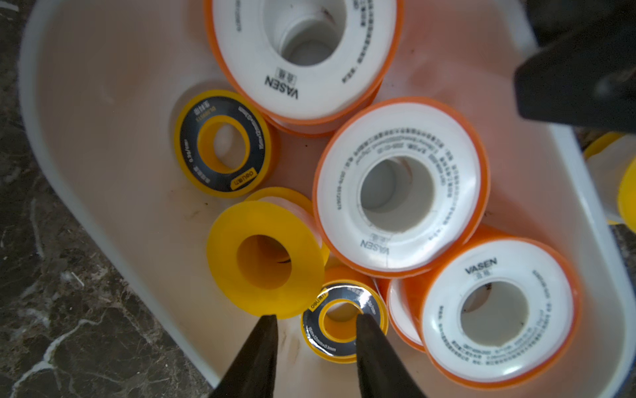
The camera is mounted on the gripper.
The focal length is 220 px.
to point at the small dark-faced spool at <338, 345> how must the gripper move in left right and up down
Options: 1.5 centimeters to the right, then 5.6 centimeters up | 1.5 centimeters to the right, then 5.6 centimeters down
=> 1.5 centimeters to the right, then 5.6 centimeters down
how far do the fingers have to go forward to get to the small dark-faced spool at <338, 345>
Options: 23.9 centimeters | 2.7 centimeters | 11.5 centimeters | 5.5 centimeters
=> 2.7 centimeters
